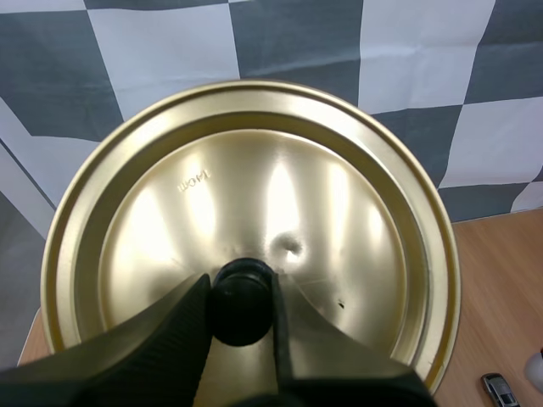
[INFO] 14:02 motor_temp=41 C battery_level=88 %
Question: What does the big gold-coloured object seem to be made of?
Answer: Shiny metal

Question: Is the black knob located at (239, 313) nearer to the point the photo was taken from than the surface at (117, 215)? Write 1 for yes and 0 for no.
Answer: 1

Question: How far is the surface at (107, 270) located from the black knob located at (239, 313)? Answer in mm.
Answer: 74

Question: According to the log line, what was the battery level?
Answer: 88 %

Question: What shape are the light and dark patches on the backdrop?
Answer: Squares, like a checkerboard

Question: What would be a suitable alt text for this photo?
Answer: A gripper reaches over a round gold lid with a black knob, in front of a grey and white checked backdrop.

